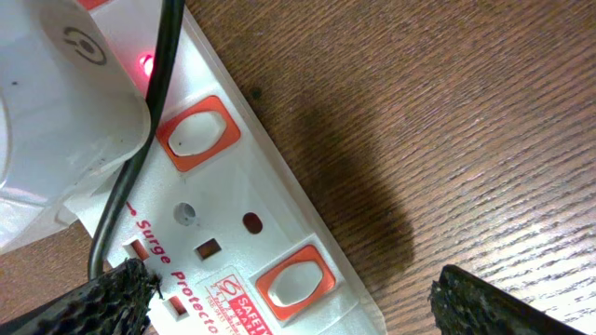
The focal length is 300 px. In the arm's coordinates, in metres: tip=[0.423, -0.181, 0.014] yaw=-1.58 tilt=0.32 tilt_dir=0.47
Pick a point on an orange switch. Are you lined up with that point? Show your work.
Orange switch: at (297, 278)
Spot straight below the gripper: (294, 277)
Error right in the picture ≈ 0.001 m
Error up in the picture ≈ 0.001 m
Picture right, in the arm's axes = (cos(yaw), sin(yaw)) = (cos(-1.58), sin(-1.58)) = (-0.009, -1.000)
Picture up, in the arm's axes = (-sin(yaw), cos(yaw)) = (1.000, -0.009)
Move = error right × picture right + error up × picture up = 0.001 × (-0.009, -1.000) + 0.001 × (1.000, -0.009) = (0.001, -0.001) m
Goal = tip + move = (0.423, -0.181) + (0.001, -0.001) = (0.424, -0.182) m
Distance to move = √(0.001² + (-0.001)²) = 0.001 m
Lined up (within 0.02 m)? 0.001 < 0.02, so yes
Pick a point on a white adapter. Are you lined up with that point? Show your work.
White adapter: at (56, 102)
Spot straight below the gripper: (294, 277)
Error right in the picture ≈ -0.041 m
Error up in the picture ≈ 0.052 m
Picture right, in the arm's axes = (cos(yaw), sin(yaw)) = (cos(-1.58), sin(-1.58)) = (-0.009, -1.000)
Picture up, in the arm's axes = (-sin(yaw), cos(yaw)) = (1.000, -0.009)
Move = error right × picture right + error up × picture up = -0.041 × (-0.009, -1.000) + 0.052 × (1.000, -0.009) = (0.052, 0.041) m
Goal = tip + move = (0.423, -0.181) + (0.052, 0.041) = (0.475, -0.140) m
Distance to move = √(0.052² + 0.041²) = 0.066 m
Lined up (within 0.02 m)? 0.066 ≥ 0.02, so no
